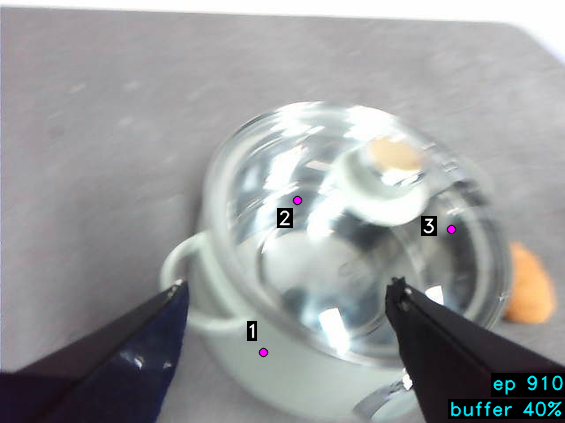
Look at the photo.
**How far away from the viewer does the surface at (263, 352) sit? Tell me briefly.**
The surface at (263, 352) has a depth from the camera of 262 mm.

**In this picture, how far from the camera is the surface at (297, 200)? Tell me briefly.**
From the viewpoint of this photo, the surface at (297, 200) is 425 mm away.

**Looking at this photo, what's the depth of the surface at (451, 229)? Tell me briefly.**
The surface at (451, 229) has a depth from the camera of 364 mm.

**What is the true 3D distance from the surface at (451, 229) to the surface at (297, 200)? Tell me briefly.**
distance from the surface at (451, 229) to the surface at (297, 200) is roughly 154 mm

